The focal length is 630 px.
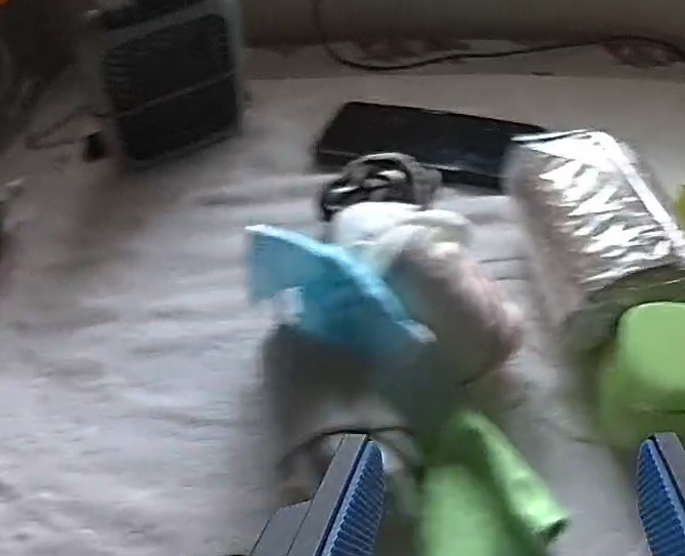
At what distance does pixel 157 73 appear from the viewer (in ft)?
1.339

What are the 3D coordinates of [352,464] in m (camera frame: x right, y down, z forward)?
(0.001, 0.032, 0.108)

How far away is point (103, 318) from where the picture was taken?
1.185 ft

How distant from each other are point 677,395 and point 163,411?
244 millimetres

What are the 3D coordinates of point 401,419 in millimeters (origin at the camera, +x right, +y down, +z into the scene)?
(24, 61, 268)

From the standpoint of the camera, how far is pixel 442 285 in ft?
0.898

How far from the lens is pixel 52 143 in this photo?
51.8cm

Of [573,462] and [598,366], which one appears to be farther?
[598,366]

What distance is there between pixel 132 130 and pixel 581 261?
31.9 cm

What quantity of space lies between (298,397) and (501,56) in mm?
419

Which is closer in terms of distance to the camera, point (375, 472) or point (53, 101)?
point (375, 472)

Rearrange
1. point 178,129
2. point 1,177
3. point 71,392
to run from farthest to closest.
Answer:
point 1,177 > point 178,129 > point 71,392

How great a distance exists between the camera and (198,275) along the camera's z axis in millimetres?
378

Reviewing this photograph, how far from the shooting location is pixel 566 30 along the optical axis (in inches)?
22.72

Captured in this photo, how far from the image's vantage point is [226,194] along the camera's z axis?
1.408 feet

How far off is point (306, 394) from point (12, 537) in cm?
17.6

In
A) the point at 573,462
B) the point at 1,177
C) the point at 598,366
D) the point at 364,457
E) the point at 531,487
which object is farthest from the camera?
the point at 1,177

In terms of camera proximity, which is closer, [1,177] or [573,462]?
[573,462]

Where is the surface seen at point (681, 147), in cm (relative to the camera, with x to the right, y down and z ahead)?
(25.8, -10.5, 43.2)

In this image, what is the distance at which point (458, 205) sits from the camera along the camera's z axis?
0.396 meters

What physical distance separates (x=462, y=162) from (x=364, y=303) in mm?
193

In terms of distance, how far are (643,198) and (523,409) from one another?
12.3cm

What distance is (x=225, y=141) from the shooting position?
0.476 meters
